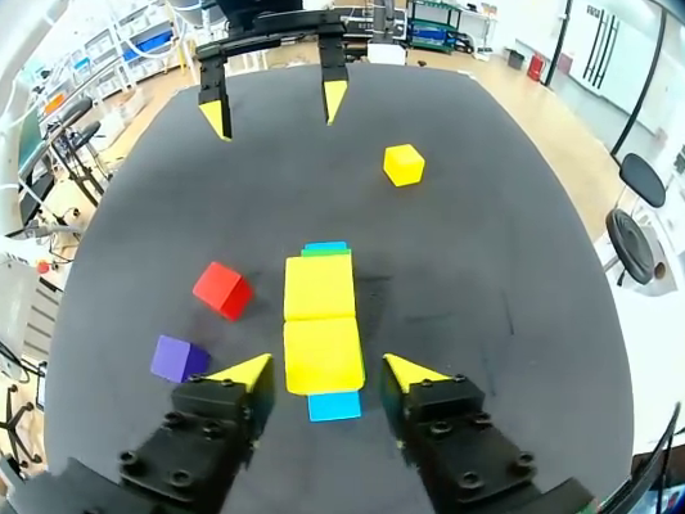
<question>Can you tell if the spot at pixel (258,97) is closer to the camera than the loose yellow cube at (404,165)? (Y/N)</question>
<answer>N</answer>
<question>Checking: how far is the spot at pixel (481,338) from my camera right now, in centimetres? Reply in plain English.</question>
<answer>The depth of the spot at pixel (481,338) is 19.0cm.</answer>
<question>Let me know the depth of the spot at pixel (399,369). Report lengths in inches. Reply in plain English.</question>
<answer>The depth of the spot at pixel (399,369) is 3.7in.</answer>
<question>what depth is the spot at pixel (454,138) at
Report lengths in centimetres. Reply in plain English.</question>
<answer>The depth of the spot at pixel (454,138) is 32.3cm.</answer>
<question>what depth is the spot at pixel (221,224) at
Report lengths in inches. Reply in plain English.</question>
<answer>In this image, the depth of the spot at pixel (221,224) is roughly 9.8in.</answer>
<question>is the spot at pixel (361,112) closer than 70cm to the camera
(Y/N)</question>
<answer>Y</answer>
